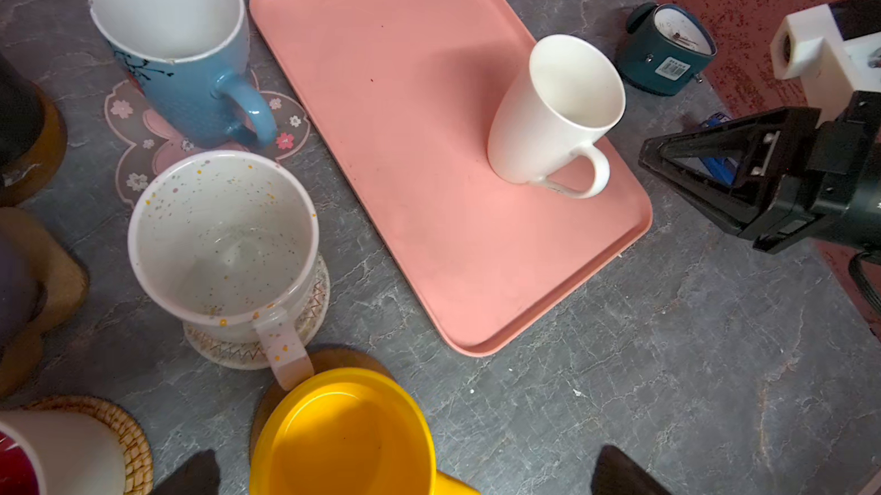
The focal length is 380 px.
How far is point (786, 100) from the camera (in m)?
0.497
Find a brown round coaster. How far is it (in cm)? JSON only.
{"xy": [91, 406], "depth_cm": 23.8}
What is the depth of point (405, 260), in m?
0.321
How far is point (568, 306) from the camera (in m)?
0.347
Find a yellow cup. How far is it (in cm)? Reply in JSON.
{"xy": [348, 486], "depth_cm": 24.7}
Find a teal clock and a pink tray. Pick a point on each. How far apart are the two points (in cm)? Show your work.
Teal clock: at (668, 48), depth ~ 41.3 cm
Pink tray: at (400, 44), depth ~ 39.3 cm
Gap in the image plane ~ 28.9 cm
Depth gap = 41.3 - 39.3 = 2.0 cm
Straight-line distance = sqrt(gap in the image plane**2 + depth gap**2) = sqrt(28.9**2 + 2.0**2) = 29.0 cm
